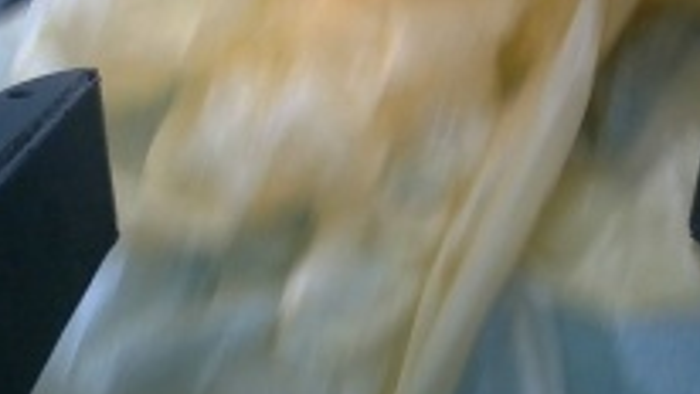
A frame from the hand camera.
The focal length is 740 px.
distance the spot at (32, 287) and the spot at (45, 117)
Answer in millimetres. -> Just about 20 mm.
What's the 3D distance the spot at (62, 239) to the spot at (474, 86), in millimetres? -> Roughly 67 mm in a straight line.
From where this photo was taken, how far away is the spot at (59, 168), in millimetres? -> The camera is 87 mm from the spot at (59, 168).
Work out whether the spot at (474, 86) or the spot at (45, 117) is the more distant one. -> Looks like the spot at (474, 86).
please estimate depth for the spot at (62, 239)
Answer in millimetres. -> The camera is 88 mm from the spot at (62, 239).
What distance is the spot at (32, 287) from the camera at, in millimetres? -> Close to 81 mm.
